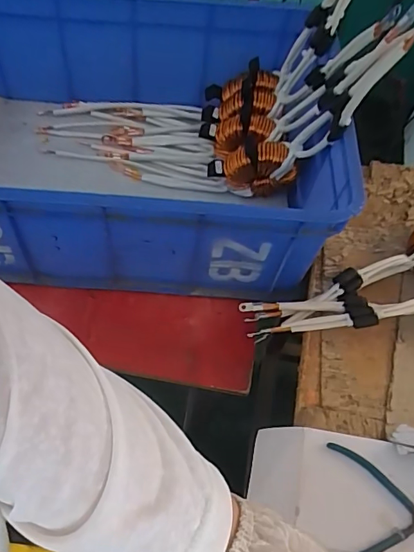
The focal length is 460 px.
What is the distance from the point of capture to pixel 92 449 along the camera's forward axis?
0.17 meters

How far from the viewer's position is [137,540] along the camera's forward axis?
18.1 cm

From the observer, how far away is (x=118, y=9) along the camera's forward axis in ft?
2.56

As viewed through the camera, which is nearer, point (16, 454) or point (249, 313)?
point (16, 454)

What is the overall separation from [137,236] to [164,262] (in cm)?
6.7

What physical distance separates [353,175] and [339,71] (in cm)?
15.1

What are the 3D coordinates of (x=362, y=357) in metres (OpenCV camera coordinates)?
(0.206, 0.114, 0.632)

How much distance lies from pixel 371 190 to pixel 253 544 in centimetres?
68.5

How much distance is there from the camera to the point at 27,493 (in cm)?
16.4

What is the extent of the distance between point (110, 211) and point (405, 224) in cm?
47.7

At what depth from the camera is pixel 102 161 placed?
83.8 centimetres

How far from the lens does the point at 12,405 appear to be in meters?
0.16

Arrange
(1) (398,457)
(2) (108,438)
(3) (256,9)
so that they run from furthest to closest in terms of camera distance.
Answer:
(3) (256,9) → (1) (398,457) → (2) (108,438)

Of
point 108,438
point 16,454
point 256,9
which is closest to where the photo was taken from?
point 16,454

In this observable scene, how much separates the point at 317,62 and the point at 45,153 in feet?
1.53

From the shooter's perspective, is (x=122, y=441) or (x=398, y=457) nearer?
(x=122, y=441)

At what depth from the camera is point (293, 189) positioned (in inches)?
31.23

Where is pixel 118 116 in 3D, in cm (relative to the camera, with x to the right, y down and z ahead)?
(-16.9, -28.7, 89.6)

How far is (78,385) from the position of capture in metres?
0.18

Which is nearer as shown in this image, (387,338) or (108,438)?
(108,438)

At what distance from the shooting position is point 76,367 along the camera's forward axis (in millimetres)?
184

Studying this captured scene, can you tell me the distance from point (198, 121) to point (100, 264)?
0.38 m

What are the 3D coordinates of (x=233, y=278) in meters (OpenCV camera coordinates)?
(0.036, 0.009, 0.701)
